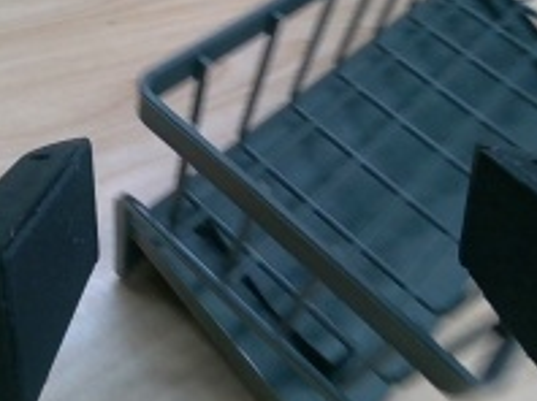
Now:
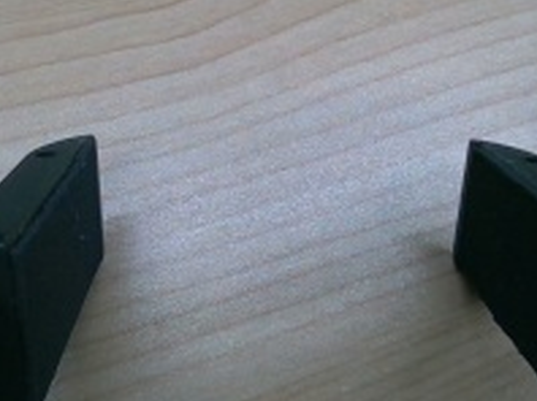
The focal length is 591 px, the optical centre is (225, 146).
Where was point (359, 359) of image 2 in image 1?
out of view
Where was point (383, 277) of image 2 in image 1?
out of view
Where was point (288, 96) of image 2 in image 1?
out of view
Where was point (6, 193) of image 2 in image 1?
on the gripper
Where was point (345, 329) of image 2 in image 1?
out of view
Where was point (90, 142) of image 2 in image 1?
on the gripper
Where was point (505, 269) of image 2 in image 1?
on the gripper
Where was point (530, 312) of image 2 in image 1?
on the gripper
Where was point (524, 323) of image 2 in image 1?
on the gripper
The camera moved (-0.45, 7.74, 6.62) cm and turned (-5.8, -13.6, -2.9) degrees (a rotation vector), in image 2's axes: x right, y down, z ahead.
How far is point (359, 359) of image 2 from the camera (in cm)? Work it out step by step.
Same point in image 1: out of view, so can't triangulate
Depth by eye ≈ 10.1 cm
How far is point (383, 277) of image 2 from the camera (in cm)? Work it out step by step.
Same point in image 1: out of view, so can't triangulate
Depth by eye ≈ 10.8 cm
